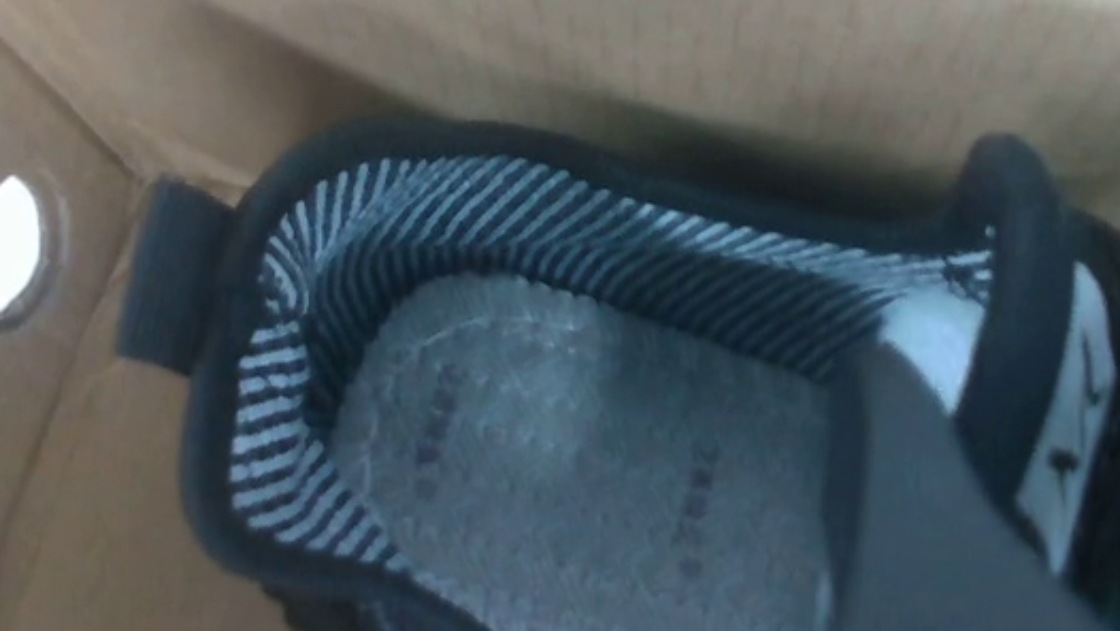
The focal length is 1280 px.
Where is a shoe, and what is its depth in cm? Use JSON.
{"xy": [539, 427], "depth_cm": 20.6}
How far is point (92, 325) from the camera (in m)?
0.250
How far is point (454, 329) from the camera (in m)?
0.208
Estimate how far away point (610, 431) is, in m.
0.206
